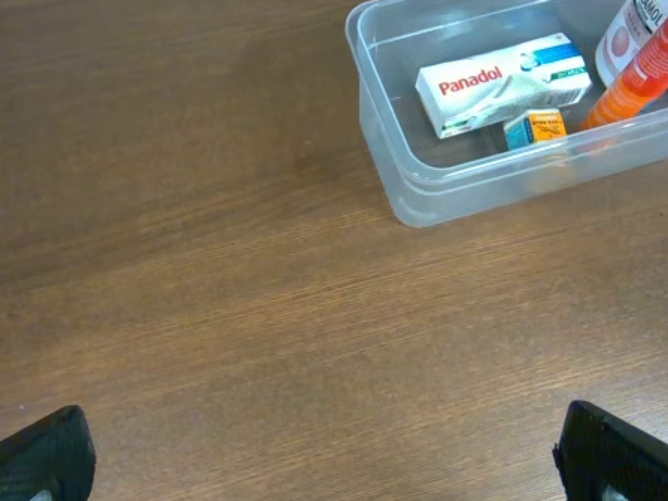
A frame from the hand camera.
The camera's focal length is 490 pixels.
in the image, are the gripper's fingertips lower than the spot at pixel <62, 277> Yes.
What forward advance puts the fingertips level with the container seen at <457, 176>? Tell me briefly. The approach depth from the fingertips to the container seen at <457, 176> is about 19.9 cm.
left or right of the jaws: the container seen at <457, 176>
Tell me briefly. Aligning the TCP with the container seen at <457, 176> requires a shift to the right.
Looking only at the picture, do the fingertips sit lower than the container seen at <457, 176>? Yes.
